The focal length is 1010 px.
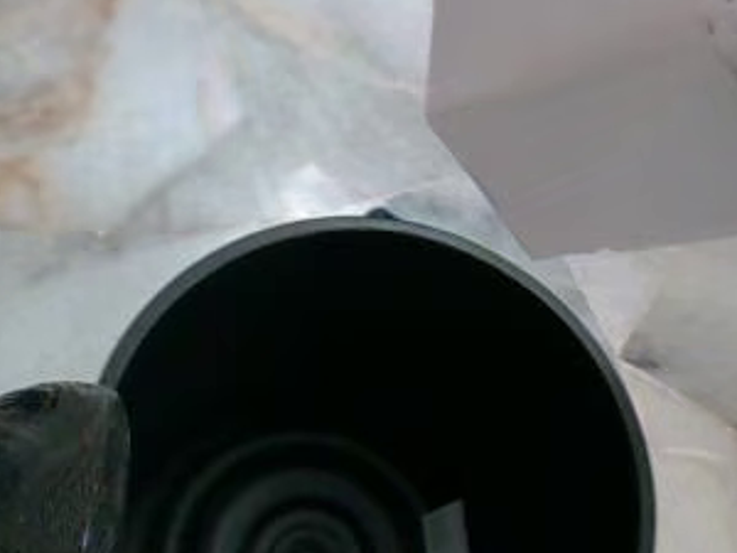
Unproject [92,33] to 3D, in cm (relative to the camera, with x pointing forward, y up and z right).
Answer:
(93.2, 22.4, -25.6)

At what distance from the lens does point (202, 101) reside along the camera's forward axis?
92.3 centimetres

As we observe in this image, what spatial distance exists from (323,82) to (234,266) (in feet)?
1.461

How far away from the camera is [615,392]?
541 mm

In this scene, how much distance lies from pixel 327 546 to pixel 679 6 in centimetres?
61.8

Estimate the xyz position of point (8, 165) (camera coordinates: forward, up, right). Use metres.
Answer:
(0.860, 0.095, -0.310)

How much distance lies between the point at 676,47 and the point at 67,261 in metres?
0.700

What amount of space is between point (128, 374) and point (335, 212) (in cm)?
41.2

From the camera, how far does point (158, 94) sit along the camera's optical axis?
91.8 cm

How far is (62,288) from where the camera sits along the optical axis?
0.822 metres

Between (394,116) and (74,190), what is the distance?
0.998 feet

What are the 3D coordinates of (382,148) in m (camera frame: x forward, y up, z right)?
(0.940, 0.118, 0.012)

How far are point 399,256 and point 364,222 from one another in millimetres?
30

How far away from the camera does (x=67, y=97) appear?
899mm

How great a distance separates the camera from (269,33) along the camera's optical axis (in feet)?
3.177

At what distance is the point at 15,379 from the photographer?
2.560ft

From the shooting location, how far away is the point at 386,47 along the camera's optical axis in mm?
990

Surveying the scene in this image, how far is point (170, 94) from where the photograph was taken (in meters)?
0.921
